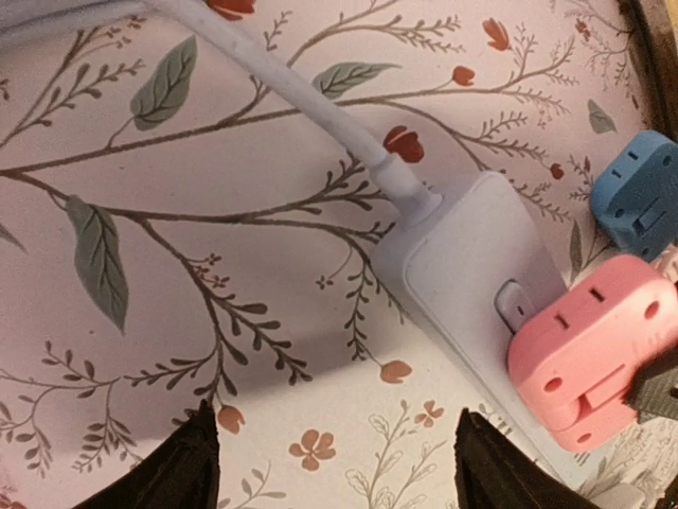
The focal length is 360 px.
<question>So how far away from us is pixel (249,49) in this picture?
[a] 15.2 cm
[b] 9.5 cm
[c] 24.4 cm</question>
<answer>b</answer>
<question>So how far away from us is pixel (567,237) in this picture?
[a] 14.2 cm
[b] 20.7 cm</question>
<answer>a</answer>
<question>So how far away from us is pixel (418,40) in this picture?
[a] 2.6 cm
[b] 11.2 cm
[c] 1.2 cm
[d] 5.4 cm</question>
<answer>b</answer>
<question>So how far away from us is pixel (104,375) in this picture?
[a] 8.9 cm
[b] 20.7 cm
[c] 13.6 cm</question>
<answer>a</answer>
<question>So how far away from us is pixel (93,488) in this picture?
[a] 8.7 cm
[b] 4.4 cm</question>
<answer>a</answer>
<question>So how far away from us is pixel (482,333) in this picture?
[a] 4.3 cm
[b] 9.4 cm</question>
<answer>b</answer>
